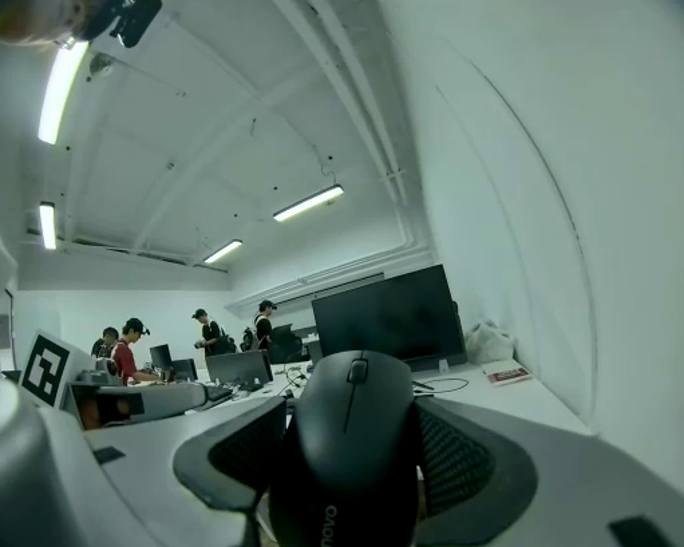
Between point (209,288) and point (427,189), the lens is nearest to point (427,189).
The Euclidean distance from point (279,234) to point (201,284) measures 2.3 meters.
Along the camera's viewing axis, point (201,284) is 4.3 meters out.
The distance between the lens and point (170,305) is 3.5 meters.
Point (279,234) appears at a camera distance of 4.2 meters.
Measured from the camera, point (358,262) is 3.5 meters away.
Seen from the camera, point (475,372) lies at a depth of 0.6 meters.
